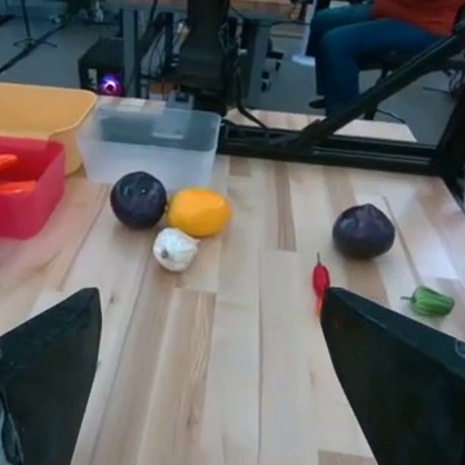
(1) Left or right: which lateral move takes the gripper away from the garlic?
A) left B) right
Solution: B
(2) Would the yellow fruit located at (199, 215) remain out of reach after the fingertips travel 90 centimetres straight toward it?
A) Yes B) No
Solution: B
